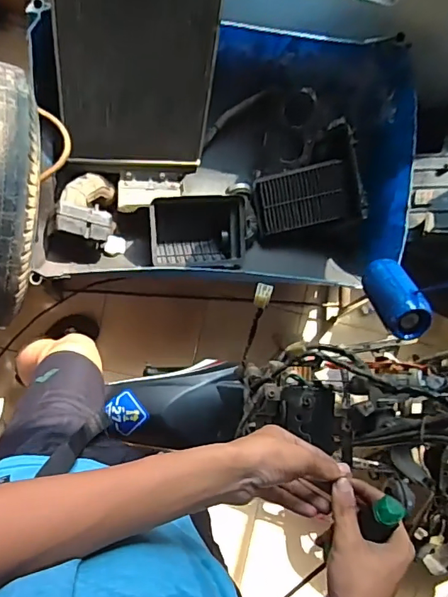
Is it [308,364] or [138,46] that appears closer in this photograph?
[308,364]

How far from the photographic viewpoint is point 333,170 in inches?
57.23

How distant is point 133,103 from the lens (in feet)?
4.349

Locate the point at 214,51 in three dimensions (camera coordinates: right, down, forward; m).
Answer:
(-0.034, -0.556, 1.289)

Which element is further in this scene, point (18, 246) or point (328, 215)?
point (328, 215)

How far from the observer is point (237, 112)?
1492mm

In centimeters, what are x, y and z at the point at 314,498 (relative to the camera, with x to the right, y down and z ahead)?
(9.0, 20.2, 46.4)

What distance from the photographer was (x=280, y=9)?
55.53 inches

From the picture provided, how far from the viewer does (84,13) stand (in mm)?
1176

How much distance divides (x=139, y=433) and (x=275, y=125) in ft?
3.287

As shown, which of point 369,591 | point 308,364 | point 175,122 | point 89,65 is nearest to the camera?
point 369,591

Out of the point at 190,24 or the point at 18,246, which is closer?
the point at 18,246

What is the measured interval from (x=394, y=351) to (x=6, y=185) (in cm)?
104.7

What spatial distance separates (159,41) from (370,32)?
559 millimetres

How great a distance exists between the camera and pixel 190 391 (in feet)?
2.872

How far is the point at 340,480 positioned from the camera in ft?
1.494

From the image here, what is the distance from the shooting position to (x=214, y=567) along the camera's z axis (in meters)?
0.430

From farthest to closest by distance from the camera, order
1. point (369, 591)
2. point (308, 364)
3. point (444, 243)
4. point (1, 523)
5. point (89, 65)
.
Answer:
point (444, 243)
point (89, 65)
point (308, 364)
point (369, 591)
point (1, 523)

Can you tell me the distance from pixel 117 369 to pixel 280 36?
1.012 meters

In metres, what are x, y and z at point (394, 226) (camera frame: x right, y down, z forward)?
(0.438, -0.164, 1.391)

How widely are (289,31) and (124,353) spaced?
97.2 centimetres

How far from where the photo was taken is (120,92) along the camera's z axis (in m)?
1.304

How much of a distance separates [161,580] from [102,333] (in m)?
1.244
